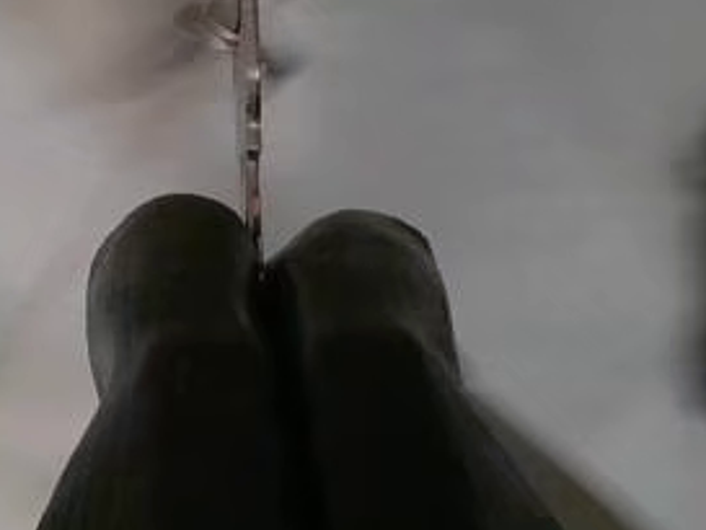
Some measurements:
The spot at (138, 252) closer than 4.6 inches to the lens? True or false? true
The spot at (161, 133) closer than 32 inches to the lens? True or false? true
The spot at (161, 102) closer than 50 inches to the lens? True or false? true
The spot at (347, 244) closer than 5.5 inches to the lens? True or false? true
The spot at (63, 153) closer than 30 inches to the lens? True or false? true
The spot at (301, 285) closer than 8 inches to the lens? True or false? true
